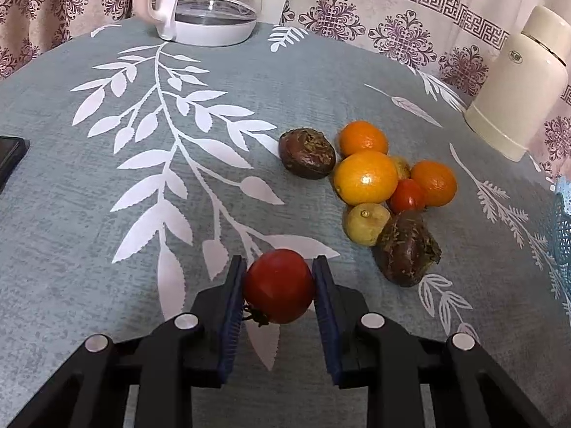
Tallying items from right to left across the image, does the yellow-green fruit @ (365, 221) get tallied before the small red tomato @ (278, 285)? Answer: yes
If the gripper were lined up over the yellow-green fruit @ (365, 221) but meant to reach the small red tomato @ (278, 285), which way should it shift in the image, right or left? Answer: left
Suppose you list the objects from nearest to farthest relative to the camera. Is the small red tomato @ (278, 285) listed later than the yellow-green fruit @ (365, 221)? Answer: no
